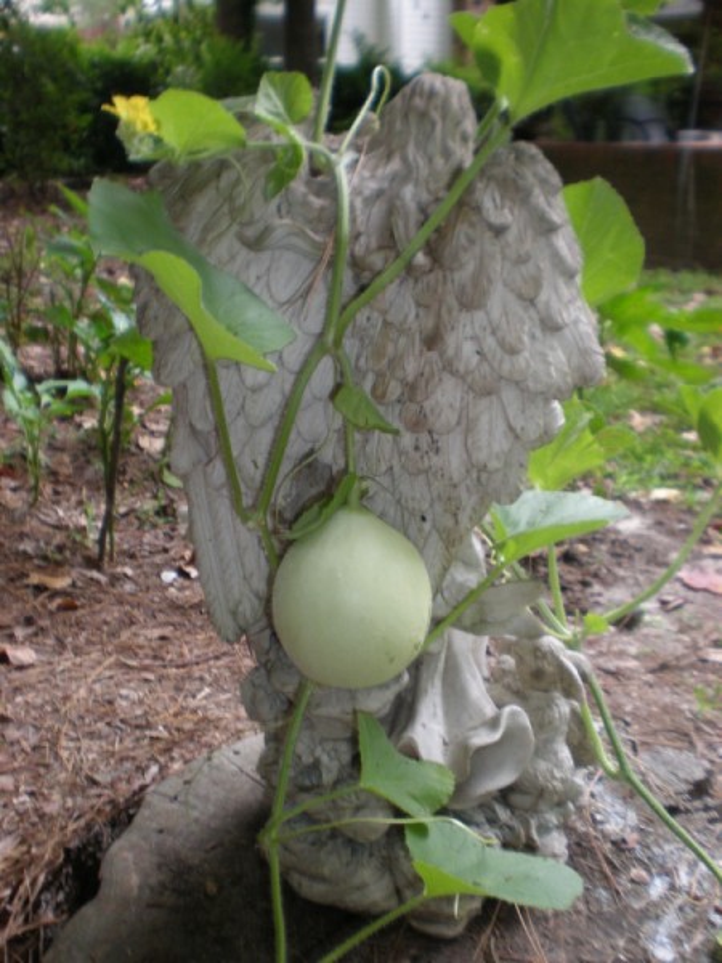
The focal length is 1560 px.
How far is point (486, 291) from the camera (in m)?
0.849
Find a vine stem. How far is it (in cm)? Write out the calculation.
Location: (429, 225)
Endpoints: (336, 344), (506, 125)
Size in the image = sqrt((506 - 336)**2 + (344 - 125)**2) = 277 px
Physical size ~ 14.8 cm
Distance from the camera = focal length * physical size / size in the image = 1560 * 14.8 / 277 = 83.4 cm
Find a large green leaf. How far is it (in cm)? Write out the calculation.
Location: (186, 276)
Endpoints: (92, 190), (273, 366)
Size in the image = sqrt((273 - 92)**2 + (366 - 190)**2) = 252 px
Physical size ~ 13.1 cm
Distance from the camera = focal length * physical size / size in the image = 1560 * 13.1 / 252 = 81.1 cm
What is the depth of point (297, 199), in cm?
89.9
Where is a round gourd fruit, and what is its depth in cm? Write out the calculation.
Location: (352, 601)
Endpoints: (345, 687), (360, 509)
Size in the image = sqrt((360 - 345)**2 + (687 - 509)**2) = 179 px
Physical size ~ 9.8 cm
Distance from the camera = focal length * physical size / size in the image = 1560 * 9.8 / 179 = 85.4 cm
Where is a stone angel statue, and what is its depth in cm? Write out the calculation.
Location: (421, 479)
Endpoints: (389, 106), (427, 928)
Size in the image = sqrt((427 - 389)**2 + (928 - 106)**2) = 823 px
Physical size ~ 47.9 cm
Distance from the camera = focal length * physical size / size in the image = 1560 * 47.9 / 823 = 90.8 cm
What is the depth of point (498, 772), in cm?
100.9
